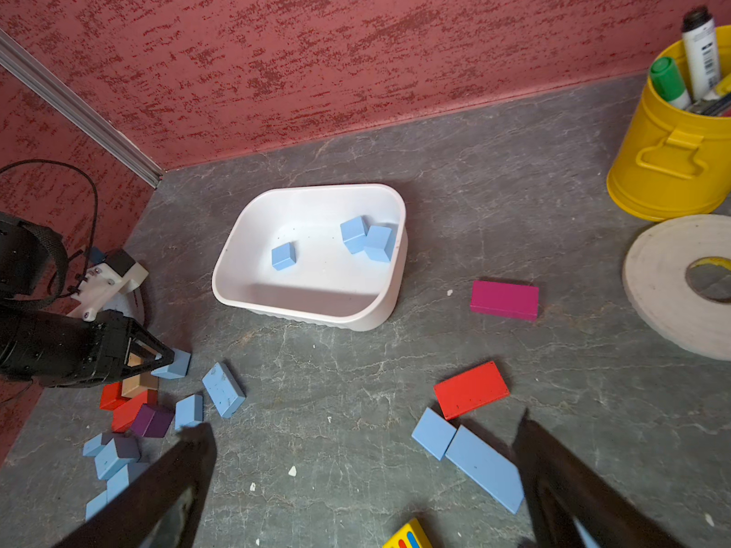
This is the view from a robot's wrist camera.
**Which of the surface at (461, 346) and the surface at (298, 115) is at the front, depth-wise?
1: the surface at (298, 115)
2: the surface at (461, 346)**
2: the surface at (461, 346)

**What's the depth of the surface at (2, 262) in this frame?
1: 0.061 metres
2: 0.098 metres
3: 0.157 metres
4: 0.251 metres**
4: 0.251 metres

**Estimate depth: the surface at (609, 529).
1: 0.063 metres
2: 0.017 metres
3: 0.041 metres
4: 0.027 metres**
1: 0.063 metres

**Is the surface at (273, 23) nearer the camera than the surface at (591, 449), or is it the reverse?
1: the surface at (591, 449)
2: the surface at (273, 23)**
1: the surface at (591, 449)

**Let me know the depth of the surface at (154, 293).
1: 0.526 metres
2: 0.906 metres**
1: 0.526 metres

